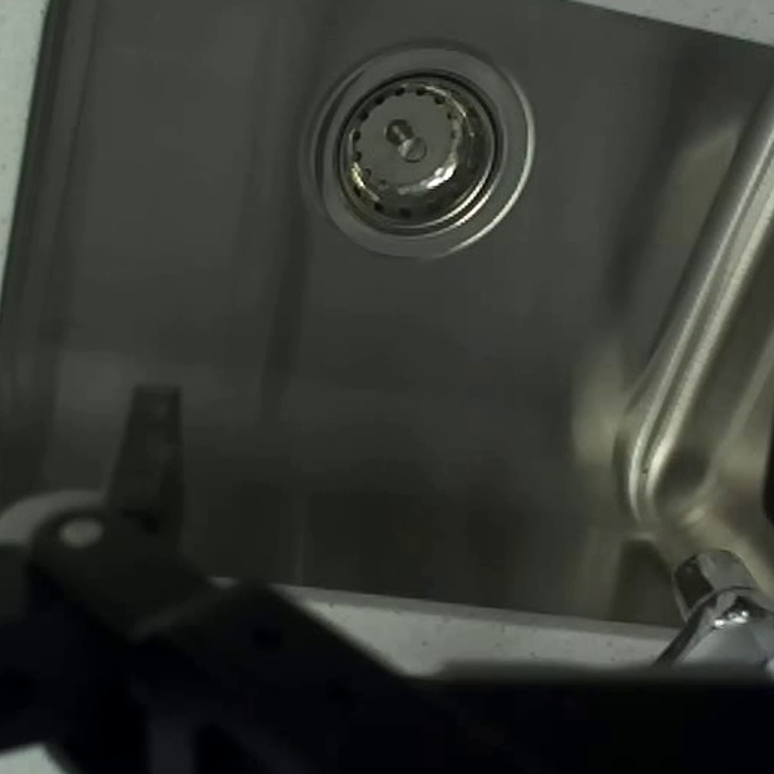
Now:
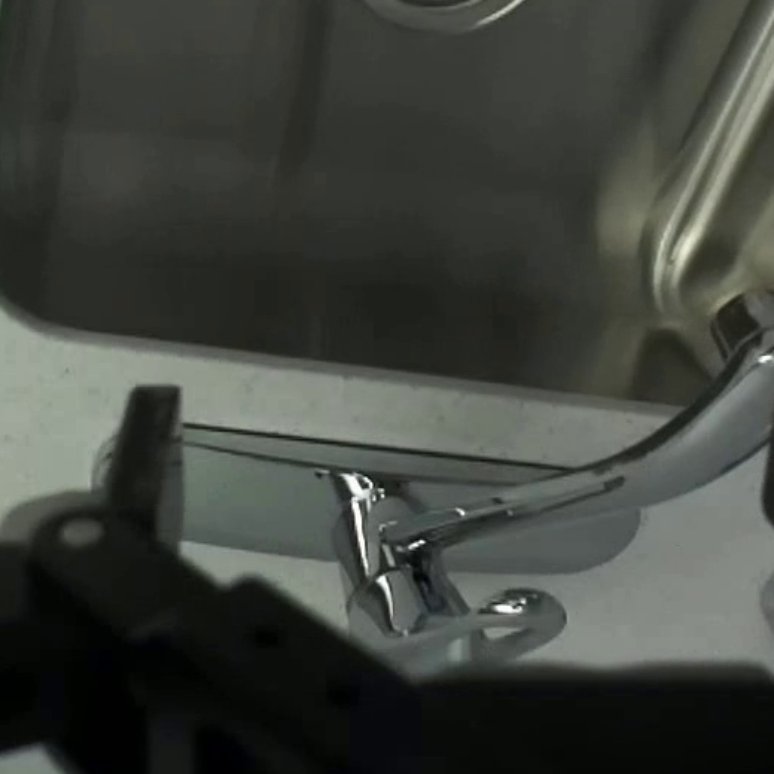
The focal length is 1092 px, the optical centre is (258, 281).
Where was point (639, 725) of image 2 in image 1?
on the gripper
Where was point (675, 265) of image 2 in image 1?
[649, 474]
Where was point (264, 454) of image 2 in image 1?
hidden
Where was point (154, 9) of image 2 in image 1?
[146, 242]
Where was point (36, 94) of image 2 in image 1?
[34, 320]
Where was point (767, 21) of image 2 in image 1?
[720, 246]
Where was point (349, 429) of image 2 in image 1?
hidden
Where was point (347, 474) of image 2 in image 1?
hidden
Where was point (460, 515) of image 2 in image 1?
hidden
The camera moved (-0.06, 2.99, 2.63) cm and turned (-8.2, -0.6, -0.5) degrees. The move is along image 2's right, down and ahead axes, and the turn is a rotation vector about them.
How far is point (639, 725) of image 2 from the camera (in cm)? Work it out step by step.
Same point in image 1: it moves with the camera, so can't triangulate
Estimated depth ~ 9.0 cm
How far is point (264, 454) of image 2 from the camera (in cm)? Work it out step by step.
Same point in image 1: hidden, so can't triangulate
Estimated depth ~ 47.5 cm
